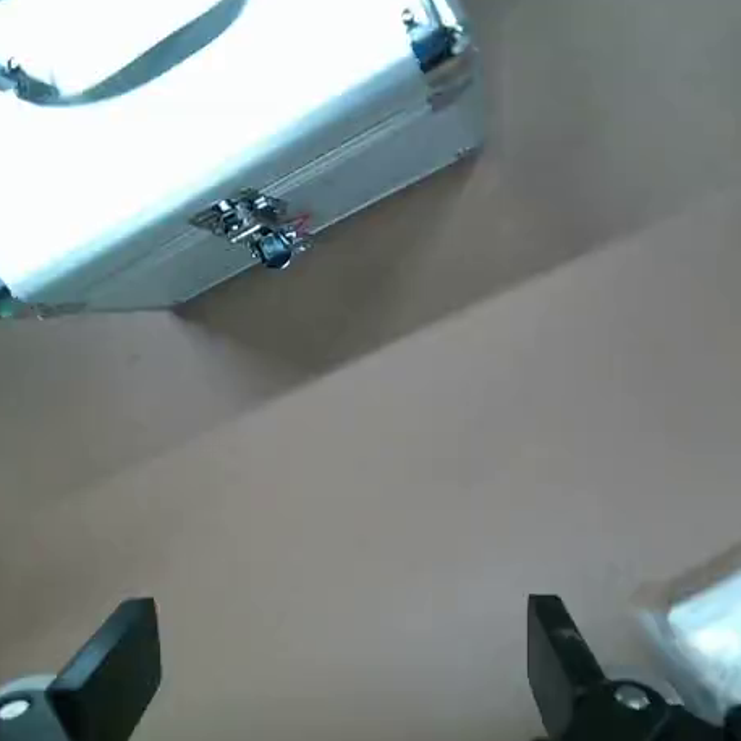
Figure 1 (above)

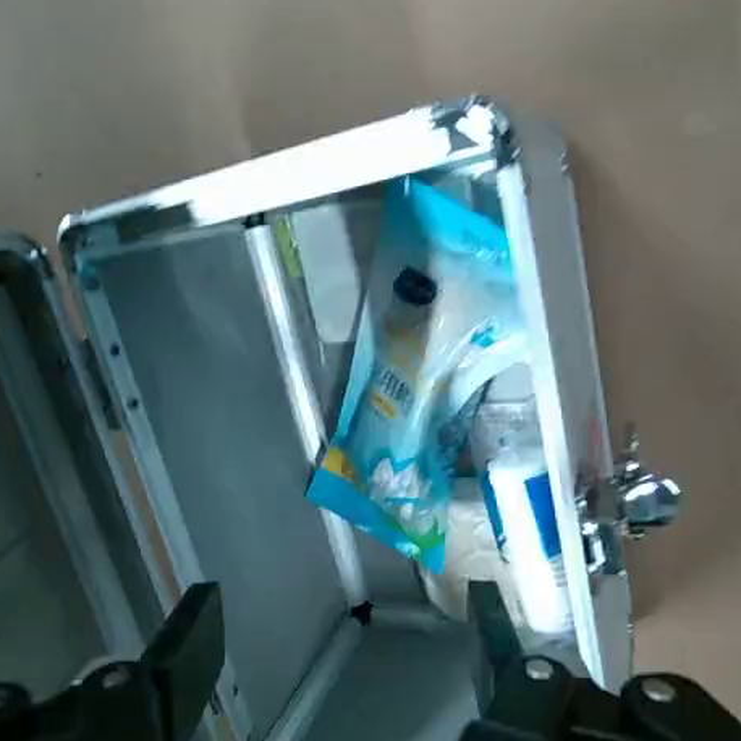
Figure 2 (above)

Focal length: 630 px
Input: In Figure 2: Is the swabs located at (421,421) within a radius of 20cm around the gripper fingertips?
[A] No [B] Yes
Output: [B]
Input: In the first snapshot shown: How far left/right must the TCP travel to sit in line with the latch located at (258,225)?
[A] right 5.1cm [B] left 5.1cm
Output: [B]
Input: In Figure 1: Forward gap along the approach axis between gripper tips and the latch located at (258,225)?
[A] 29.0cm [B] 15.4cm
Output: [B]
